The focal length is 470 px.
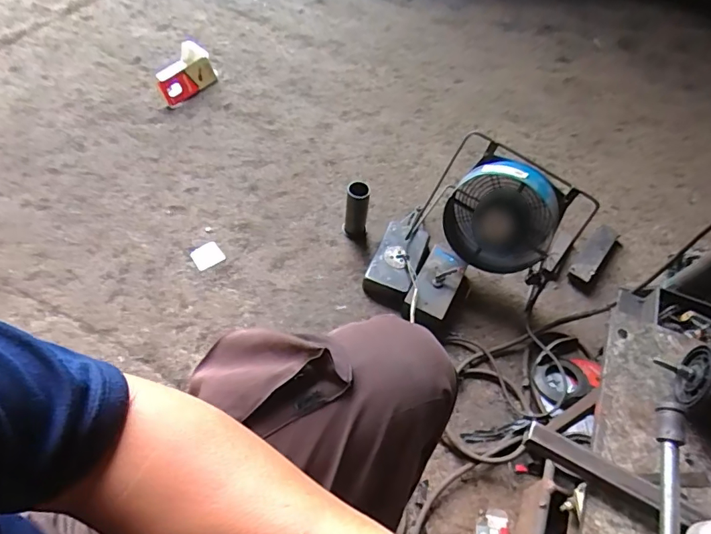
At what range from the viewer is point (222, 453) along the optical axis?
285 millimetres

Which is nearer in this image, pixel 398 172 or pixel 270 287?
pixel 270 287

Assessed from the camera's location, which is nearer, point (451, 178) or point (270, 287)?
point (270, 287)

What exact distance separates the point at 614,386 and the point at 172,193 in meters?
0.917

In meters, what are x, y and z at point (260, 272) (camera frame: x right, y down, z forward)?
(-0.194, 0.011, 0.954)

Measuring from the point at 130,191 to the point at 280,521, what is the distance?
93.2cm

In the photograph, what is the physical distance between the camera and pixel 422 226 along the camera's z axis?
1.002m

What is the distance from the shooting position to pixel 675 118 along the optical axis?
1.309 m

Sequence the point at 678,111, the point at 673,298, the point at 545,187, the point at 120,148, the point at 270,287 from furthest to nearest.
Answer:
1. the point at 678,111
2. the point at 120,148
3. the point at 270,287
4. the point at 545,187
5. the point at 673,298

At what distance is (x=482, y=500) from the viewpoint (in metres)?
0.747

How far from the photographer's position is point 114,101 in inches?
45.26

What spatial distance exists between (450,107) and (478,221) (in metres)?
0.510

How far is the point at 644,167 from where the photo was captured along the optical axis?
120.5 cm

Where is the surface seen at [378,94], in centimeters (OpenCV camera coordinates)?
(6.1, -46.1, 125.7)

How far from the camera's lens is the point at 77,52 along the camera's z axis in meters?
1.242

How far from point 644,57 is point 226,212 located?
1.331 m

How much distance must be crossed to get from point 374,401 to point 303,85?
3.604 ft

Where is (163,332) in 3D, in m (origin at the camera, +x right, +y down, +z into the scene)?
(-0.354, 0.120, 0.863)

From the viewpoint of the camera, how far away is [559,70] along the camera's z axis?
4.703ft

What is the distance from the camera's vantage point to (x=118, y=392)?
10.96 inches

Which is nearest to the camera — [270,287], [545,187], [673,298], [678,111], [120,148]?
[673,298]

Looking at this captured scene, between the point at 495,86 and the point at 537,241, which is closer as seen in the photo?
the point at 537,241

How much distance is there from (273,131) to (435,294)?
0.596m
